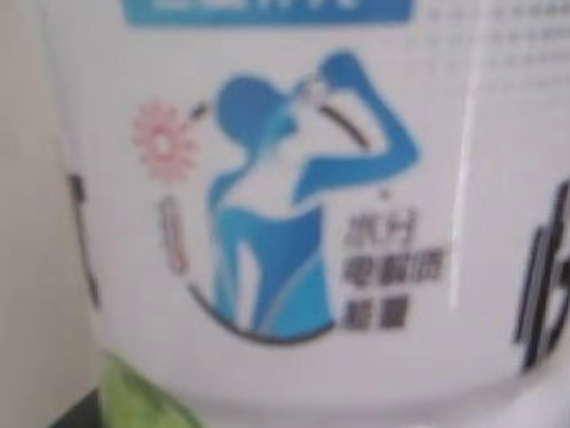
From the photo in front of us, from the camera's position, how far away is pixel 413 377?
71 mm

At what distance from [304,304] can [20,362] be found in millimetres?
134

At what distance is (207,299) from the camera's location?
0.226ft

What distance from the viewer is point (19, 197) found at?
179 millimetres

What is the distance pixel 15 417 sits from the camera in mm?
188

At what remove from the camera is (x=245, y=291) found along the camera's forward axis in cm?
6.8

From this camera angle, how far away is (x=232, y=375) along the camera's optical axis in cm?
7.1

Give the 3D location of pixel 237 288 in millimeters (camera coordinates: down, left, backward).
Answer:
(6, 4, -68)

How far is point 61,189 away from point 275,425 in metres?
0.120

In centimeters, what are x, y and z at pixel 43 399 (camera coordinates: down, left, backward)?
(4.1, 5.4, -18.7)

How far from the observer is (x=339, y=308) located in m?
0.068

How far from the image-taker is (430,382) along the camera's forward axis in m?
0.072

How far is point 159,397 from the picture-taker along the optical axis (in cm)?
7.5

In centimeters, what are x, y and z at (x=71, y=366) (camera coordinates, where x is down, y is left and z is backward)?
(3.4, 4.7, -18.6)
